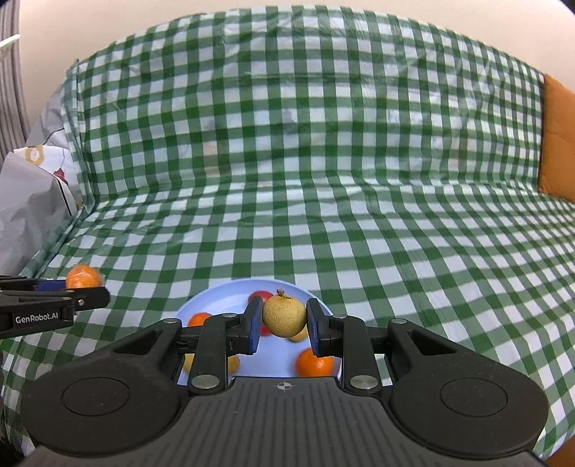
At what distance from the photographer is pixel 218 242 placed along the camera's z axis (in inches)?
17.43

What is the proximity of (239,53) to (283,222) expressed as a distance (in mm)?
391

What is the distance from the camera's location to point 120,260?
41.2cm

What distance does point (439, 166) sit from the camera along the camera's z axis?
0.593 meters

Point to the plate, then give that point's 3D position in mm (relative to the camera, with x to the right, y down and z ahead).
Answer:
[216,295], at (-88, 70, 333)

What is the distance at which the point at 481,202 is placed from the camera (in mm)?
527

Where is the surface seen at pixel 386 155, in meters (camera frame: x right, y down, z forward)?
(0.244, -0.205, 0.593)

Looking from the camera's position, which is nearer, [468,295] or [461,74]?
[468,295]

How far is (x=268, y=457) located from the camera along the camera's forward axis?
35mm

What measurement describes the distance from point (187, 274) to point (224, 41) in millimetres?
503

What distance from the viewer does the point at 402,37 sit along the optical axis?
0.469 meters

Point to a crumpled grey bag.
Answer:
(29, 212)

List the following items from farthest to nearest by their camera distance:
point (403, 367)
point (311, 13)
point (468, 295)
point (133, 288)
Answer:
point (311, 13) > point (133, 288) > point (468, 295) > point (403, 367)

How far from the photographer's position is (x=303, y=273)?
384 millimetres

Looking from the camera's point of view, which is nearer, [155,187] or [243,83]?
[243,83]

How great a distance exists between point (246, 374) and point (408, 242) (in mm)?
327

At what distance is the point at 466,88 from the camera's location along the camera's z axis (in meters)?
0.508

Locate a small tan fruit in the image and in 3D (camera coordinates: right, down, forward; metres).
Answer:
[284,315], at (0.000, 0.035, 0.123)

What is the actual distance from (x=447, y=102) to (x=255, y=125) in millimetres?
489

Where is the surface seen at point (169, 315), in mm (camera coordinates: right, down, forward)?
(-155, 100, 329)
